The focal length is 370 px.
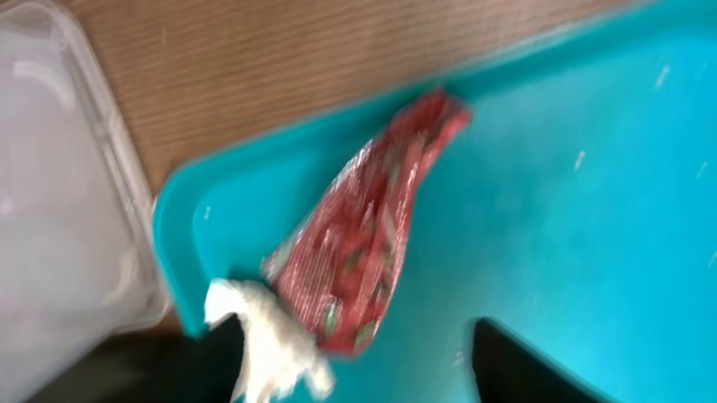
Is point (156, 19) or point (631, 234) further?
point (156, 19)

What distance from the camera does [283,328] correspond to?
17.8 cm

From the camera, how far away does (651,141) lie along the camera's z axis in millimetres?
150

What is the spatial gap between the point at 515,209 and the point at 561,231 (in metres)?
0.023

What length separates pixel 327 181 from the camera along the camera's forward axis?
186 mm

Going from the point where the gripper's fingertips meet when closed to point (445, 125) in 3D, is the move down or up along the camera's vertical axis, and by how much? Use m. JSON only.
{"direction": "up", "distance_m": 0.067}

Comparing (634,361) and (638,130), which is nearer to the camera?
(638,130)

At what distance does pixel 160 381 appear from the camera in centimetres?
6.1

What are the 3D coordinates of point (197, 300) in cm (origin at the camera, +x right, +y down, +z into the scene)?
(-9.8, 5.9, 21.9)

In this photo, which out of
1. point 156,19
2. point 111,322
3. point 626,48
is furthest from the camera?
point 111,322

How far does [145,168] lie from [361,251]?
141mm

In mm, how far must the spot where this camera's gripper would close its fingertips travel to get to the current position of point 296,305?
90

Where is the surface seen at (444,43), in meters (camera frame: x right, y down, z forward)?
(0.038, -0.071, 0.162)

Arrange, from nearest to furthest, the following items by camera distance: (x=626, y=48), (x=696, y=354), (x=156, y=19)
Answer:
(x=626, y=48), (x=696, y=354), (x=156, y=19)

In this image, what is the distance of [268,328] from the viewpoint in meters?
0.179

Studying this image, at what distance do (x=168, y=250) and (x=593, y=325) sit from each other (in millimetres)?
228

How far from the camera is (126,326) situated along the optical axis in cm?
22.9

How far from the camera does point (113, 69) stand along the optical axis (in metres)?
0.204

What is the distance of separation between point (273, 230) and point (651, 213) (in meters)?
0.180

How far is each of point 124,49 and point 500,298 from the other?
0.240 m

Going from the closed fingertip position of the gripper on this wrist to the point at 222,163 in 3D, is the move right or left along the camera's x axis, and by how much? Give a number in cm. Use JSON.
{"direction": "left", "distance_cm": 7.0}

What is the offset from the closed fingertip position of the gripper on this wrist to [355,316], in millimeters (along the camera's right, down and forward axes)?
(-1, 23, 88)

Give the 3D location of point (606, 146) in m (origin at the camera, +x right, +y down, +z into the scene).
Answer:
(0.106, -0.024, 0.154)

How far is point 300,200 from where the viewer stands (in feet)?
0.632

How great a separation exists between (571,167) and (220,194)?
0.177 meters

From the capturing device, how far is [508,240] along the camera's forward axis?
173 mm

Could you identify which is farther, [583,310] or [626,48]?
[583,310]
